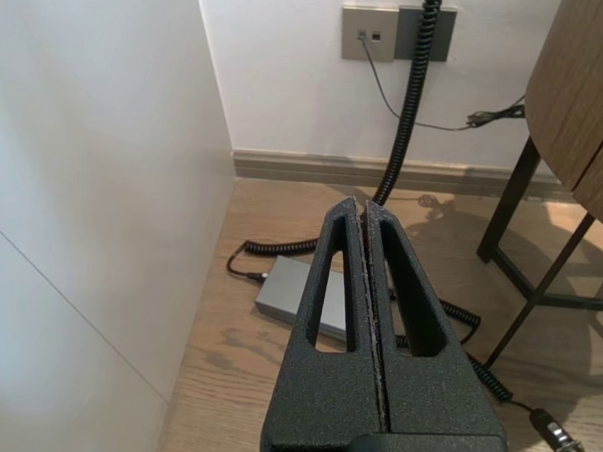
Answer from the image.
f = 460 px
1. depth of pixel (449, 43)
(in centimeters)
69.7 cm
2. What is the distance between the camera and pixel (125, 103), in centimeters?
53.4 cm
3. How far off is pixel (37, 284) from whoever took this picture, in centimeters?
41.5 cm
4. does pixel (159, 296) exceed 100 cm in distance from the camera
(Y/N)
N
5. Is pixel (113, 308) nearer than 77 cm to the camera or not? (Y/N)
Y
